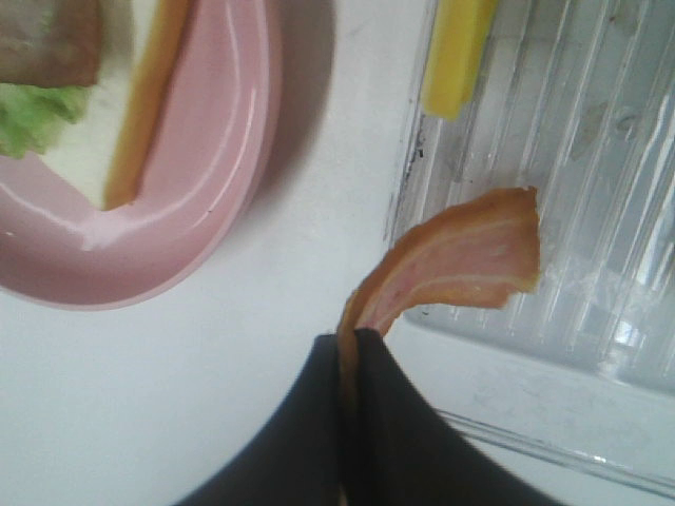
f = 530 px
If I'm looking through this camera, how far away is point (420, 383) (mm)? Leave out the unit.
223
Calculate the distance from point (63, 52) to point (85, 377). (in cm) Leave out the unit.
16.9
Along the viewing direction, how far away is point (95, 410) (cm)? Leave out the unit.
27.8
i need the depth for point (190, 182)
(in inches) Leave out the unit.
8.6
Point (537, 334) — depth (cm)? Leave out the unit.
20.3
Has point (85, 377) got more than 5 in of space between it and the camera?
Yes
